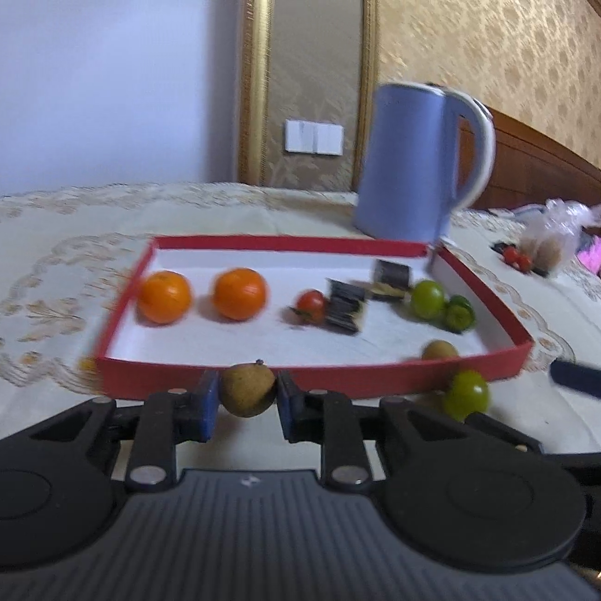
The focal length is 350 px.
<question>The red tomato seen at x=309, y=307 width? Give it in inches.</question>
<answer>1.0 inches</answer>
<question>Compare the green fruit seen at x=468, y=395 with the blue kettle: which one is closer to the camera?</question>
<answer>the green fruit</answer>
